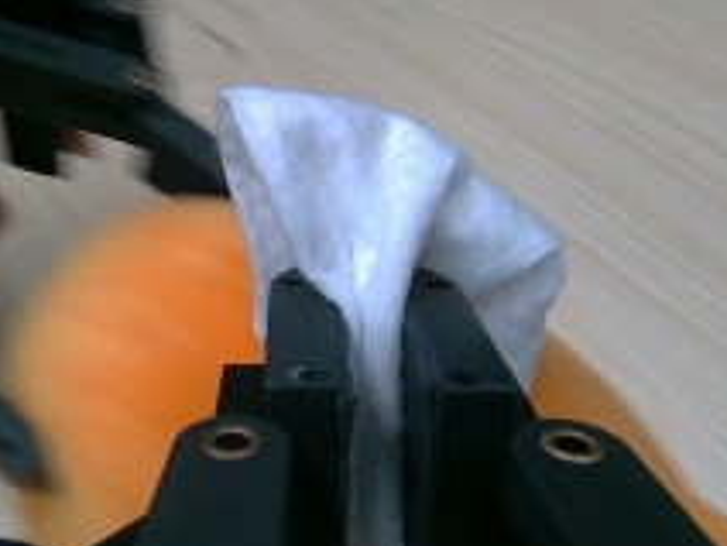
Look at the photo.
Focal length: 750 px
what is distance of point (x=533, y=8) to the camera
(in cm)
~39.6 centimetres
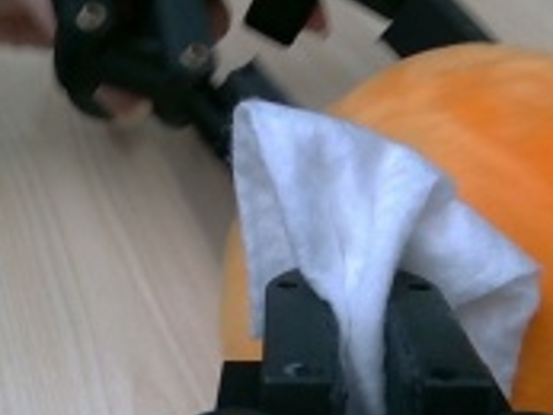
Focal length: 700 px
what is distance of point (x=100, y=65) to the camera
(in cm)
~15.3 centimetres
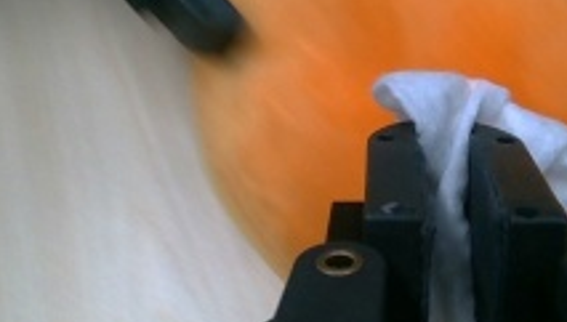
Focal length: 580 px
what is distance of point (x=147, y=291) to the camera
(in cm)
~19.2 centimetres
